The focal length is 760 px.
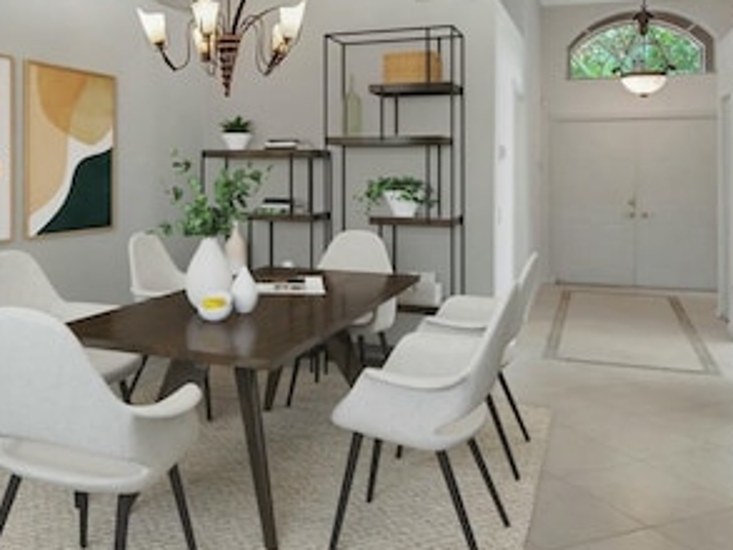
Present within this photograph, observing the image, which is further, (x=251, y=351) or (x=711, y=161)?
(x=711, y=161)

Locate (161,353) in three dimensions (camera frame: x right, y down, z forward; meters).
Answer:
(-0.67, 0.25, 2.44)

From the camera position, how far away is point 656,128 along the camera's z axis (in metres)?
8.69

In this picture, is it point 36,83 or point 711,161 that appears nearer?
point 36,83

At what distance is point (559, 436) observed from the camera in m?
4.01

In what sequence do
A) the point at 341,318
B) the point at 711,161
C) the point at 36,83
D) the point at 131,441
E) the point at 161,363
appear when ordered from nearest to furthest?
the point at 131,441
the point at 341,318
the point at 36,83
the point at 161,363
the point at 711,161

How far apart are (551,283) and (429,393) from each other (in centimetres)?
699

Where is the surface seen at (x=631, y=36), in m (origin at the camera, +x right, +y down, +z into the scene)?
(2.97, -2.73, 8.65)

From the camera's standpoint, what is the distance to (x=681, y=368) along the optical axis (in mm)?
5413

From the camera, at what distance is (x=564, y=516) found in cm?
313

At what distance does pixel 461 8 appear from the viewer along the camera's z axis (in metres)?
4.97

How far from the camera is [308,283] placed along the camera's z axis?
12.3 feet

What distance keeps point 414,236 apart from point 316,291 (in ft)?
5.87

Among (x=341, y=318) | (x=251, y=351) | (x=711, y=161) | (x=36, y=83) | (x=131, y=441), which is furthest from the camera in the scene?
(x=711, y=161)

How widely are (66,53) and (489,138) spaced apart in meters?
2.71

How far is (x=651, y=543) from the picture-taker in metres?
2.94

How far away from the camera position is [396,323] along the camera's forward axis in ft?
17.7

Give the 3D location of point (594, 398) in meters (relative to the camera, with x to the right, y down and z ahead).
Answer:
(1.28, 0.68, 4.65)

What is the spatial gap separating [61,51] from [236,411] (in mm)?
2203

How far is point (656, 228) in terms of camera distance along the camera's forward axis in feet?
29.2

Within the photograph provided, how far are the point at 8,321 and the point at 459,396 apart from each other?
1.37 metres

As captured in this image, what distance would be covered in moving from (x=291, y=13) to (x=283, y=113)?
2088mm

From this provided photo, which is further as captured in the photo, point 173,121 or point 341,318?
point 173,121
